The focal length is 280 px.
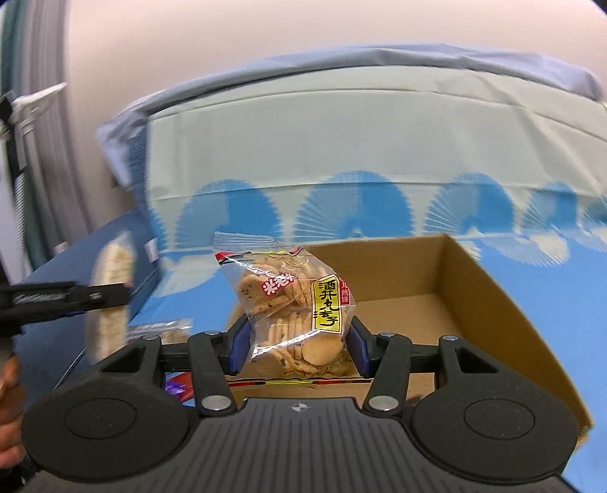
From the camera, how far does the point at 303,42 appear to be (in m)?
0.620

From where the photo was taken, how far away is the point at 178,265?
0.677 m

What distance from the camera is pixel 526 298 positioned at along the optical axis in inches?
15.08

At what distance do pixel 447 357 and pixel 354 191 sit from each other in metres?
0.571

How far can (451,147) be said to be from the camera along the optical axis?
56.2 centimetres

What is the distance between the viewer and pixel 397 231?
630 millimetres

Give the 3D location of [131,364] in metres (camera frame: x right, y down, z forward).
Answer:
(-0.051, 0.034, 0.070)

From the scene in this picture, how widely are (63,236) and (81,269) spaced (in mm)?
545

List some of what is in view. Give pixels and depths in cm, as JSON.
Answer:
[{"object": "cardboard box", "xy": [474, 288], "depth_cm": 29.9}]

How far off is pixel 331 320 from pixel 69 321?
1.530 ft

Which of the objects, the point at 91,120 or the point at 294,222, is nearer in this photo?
the point at 294,222

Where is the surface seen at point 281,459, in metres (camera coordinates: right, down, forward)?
(-0.003, 0.036, 0.040)

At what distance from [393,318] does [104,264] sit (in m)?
0.365

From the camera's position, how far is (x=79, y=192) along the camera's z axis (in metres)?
0.824

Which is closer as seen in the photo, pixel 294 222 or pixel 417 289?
pixel 417 289

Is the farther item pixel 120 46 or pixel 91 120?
pixel 91 120

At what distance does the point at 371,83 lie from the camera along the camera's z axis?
1.804 ft

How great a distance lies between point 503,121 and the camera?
522mm
